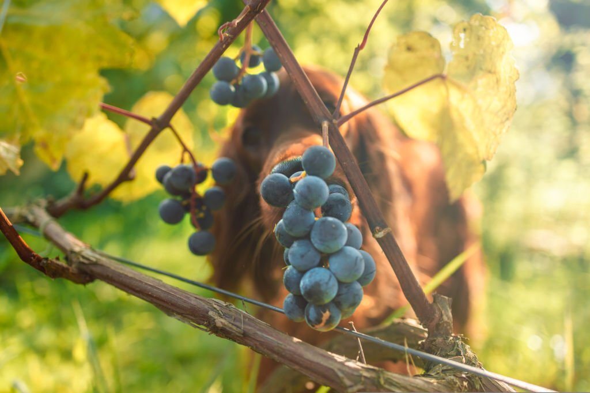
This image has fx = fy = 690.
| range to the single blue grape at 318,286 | 30.4 cm |
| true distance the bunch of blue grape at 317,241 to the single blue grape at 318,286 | 2.0 cm |
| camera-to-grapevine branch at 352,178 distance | 35.4 cm |
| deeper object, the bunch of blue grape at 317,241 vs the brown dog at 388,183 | the brown dog |
